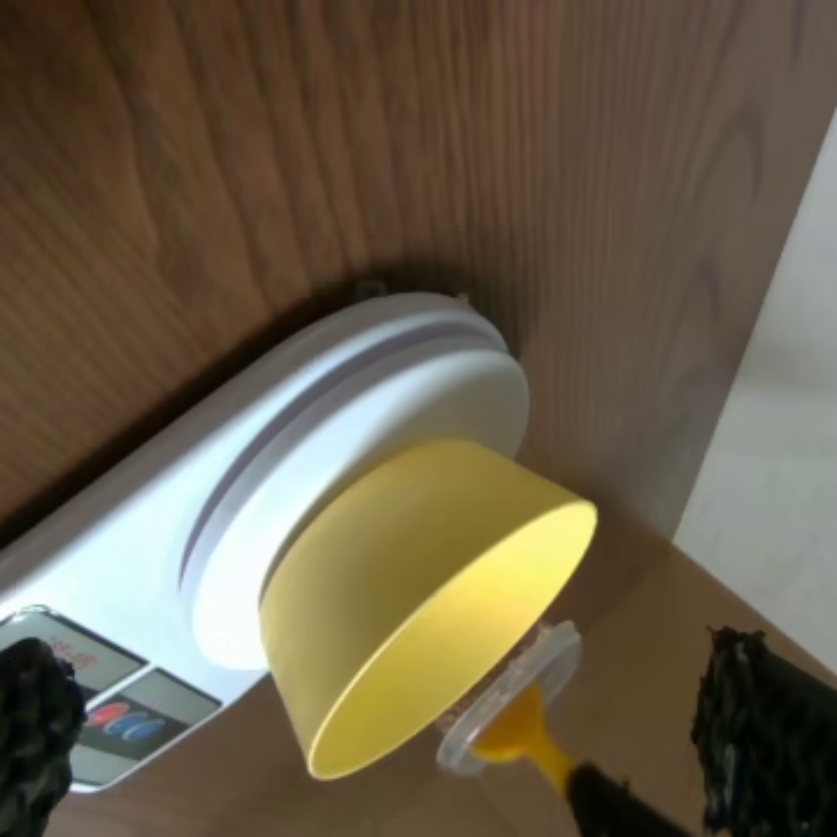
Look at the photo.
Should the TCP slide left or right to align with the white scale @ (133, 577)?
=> Left
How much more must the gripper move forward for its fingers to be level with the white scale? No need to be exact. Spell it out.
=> Nine centimetres
